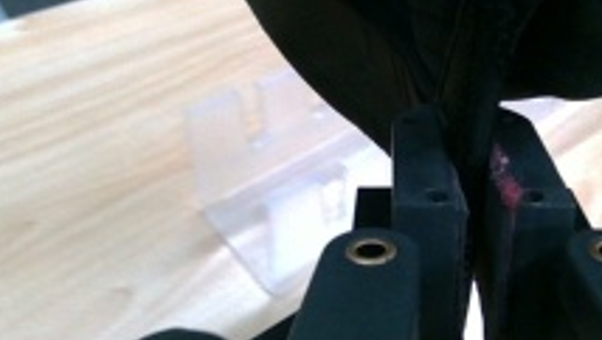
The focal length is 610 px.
how far away is the spot at pixel 533,288 from the camera in this shot
The spot at pixel 533,288 lies at roughly 0.083 m from the camera.
How much is the distance from the spot at pixel 533,288 to the spot at pixel 392,302?
Between the spot at pixel 533,288 and the spot at pixel 392,302, the distance is 0.029 m.
How far is the spot at pixel 392,302 from where the picture was taken?
The depth of the spot at pixel 392,302 is 0.066 m.
What distance separates the spot at pixel 443,206 from the spot at pixel 535,307?
The spot at pixel 443,206 and the spot at pixel 535,307 sit about 0.021 m from each other.
Give me the depth of the spot at pixel 535,307.
The spot at pixel 535,307 is at a depth of 0.084 m.
Find the depth of the spot at pixel 535,335.
The distance from the camera to the spot at pixel 535,335 is 0.086 m.
